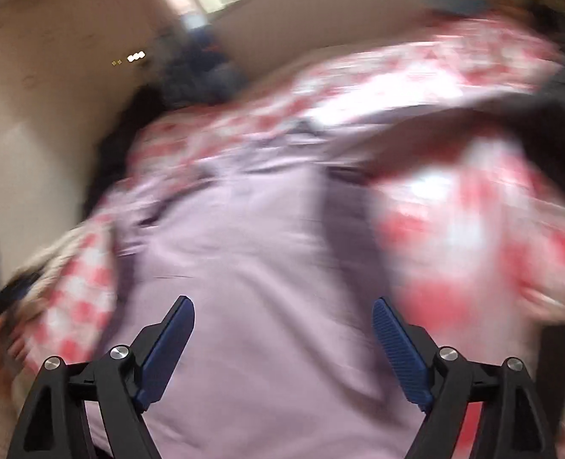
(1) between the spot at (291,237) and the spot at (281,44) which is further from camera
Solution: The spot at (281,44)
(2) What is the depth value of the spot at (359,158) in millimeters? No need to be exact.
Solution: Around 401 mm
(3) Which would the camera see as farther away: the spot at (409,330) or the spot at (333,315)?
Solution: The spot at (333,315)
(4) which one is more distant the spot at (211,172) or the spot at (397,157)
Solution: The spot at (211,172)
